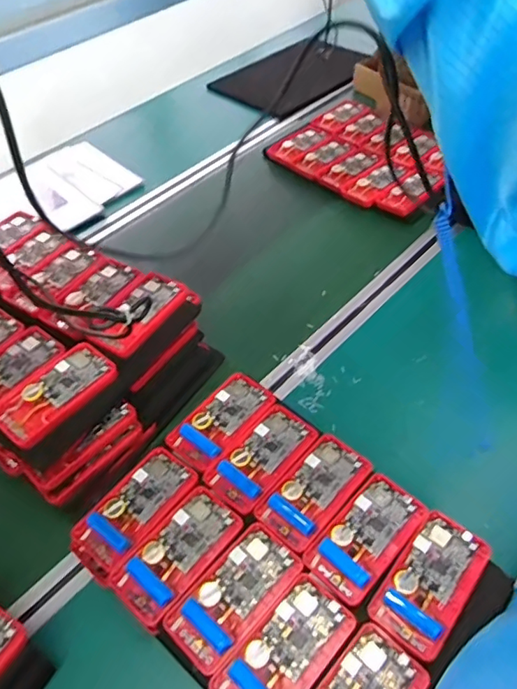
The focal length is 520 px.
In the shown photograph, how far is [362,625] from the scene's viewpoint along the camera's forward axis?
0.444 metres

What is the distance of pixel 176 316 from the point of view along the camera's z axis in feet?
2.092

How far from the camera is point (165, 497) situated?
52.5cm

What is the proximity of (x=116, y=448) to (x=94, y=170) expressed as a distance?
64.9 cm

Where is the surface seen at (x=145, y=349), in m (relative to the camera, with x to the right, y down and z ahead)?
(-0.132, 0.006, 0.612)

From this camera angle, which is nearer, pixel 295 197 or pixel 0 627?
pixel 0 627

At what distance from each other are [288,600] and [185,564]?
0.327ft

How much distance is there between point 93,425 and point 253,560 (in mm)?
220

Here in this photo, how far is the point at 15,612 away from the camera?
20.28 inches

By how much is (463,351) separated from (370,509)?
0.764 feet

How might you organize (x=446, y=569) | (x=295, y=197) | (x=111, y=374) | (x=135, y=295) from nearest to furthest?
1. (x=446, y=569)
2. (x=111, y=374)
3. (x=135, y=295)
4. (x=295, y=197)

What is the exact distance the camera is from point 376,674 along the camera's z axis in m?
0.423

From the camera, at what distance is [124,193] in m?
0.962

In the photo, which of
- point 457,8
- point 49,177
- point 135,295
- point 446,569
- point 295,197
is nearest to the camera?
point 457,8

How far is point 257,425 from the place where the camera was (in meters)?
0.578

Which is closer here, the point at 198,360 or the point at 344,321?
the point at 198,360

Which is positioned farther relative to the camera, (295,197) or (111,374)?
(295,197)

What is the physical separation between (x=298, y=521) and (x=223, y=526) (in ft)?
0.240

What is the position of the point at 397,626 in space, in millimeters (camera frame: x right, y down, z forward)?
(118, 239, 443)

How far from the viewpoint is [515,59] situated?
275mm

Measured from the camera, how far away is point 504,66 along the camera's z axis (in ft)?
0.913

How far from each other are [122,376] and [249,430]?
6.12 inches

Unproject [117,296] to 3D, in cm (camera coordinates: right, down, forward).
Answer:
(-16.9, -5.7, 62.4)
